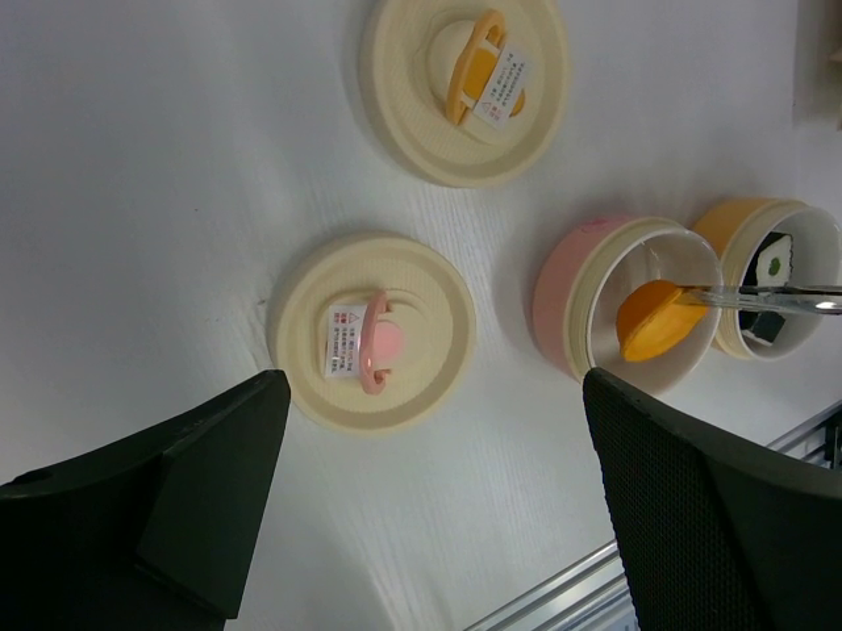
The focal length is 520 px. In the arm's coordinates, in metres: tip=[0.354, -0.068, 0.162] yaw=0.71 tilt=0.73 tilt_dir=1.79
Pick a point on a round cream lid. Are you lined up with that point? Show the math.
Round cream lid: pixel (358, 270)
Where the gripper would land if lowered straight down: (334, 297)
Error right in the picture: about 0.014 m
Error up in the picture: about 0.013 m
Picture right, in the arm's axes = (cos(yaw), sin(yaw)) = (cos(0.71), sin(0.71)) = (0.758, 0.652)
Picture up, in the arm's axes = (-sin(yaw), cos(yaw)) = (-0.652, 0.758)
Move = error right * picture right + error up * picture up = 0.014 * (0.758, 0.652) + 0.013 * (-0.652, 0.758) = (0.002, 0.019) m
New position = tip + move = (0.354, -0.068) + (0.002, 0.019) = (0.356, -0.049) m
Distance to move = sqrt(0.002^2 + 0.019^2) = 0.019 m
Lined up (within 0.02 m)? 0.019 < 0.02, so yes
